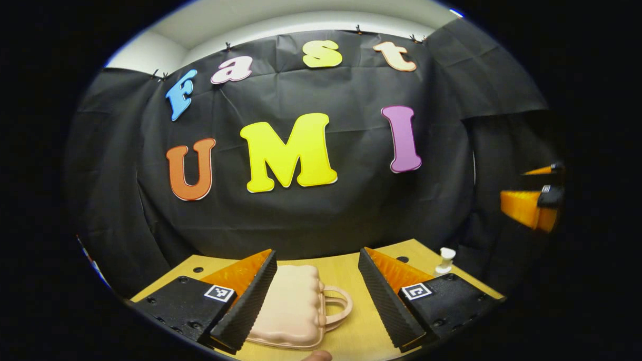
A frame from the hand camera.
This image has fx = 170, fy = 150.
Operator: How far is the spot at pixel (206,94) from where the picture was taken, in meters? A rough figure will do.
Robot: 0.55
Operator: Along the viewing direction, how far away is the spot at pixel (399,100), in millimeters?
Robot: 586
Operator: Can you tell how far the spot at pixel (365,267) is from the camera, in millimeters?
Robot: 115
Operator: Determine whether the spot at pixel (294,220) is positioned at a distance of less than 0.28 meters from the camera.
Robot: No.
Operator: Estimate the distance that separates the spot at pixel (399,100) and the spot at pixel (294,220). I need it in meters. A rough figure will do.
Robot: 0.71
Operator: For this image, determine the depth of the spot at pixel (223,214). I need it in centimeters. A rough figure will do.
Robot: 58
